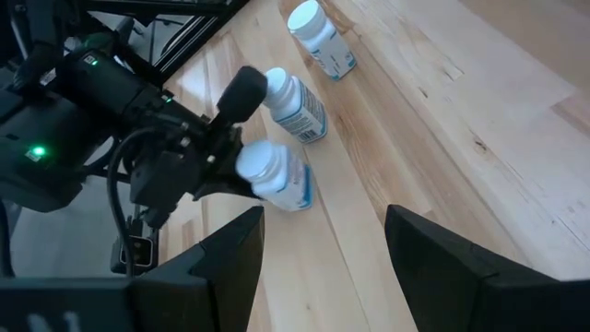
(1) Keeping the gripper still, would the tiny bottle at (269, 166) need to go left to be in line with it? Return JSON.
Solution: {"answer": false}
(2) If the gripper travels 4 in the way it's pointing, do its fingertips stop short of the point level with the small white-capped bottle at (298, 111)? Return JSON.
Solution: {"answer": true}
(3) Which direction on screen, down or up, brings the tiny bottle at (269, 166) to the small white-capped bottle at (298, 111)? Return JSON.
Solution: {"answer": "up"}
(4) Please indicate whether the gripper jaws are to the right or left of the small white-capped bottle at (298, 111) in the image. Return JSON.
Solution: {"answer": "right"}
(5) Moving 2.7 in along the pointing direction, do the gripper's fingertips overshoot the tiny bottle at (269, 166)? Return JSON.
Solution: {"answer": false}
